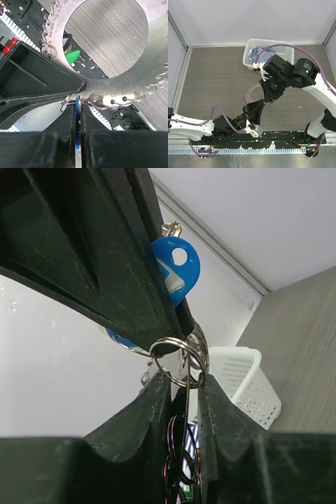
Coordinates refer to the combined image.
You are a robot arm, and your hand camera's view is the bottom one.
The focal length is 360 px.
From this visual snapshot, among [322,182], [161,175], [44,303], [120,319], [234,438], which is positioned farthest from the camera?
[161,175]

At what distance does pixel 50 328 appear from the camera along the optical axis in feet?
2.554

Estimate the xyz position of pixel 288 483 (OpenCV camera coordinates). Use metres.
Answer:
(0.011, 0.013, 0.031)

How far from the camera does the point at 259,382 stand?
544 mm

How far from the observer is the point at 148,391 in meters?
0.115

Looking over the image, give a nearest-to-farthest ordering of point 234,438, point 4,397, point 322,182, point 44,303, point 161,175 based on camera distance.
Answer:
point 234,438 → point 322,182 → point 4,397 → point 44,303 → point 161,175

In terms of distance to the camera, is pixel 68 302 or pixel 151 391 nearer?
pixel 151 391

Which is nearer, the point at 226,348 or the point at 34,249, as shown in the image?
the point at 34,249

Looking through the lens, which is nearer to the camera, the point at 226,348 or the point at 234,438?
the point at 234,438

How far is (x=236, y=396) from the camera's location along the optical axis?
1.700ft

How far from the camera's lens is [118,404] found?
81.3 cm

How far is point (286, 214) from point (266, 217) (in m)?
0.052

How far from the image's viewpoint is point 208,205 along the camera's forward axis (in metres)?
0.871

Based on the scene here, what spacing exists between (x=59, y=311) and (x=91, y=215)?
69.6cm

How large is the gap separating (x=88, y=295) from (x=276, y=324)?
0.726 m

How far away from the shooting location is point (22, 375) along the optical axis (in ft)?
2.444

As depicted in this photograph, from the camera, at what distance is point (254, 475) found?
0.038 metres

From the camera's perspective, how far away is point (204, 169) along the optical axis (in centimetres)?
79.3

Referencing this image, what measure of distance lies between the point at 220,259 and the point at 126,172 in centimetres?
86.9

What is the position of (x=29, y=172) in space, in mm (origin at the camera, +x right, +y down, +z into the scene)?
(-43, -51, 115)

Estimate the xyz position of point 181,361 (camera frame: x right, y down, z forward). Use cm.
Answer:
(0.6, 1.0, 13.5)

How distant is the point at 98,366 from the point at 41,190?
708 millimetres

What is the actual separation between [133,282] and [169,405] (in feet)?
0.145
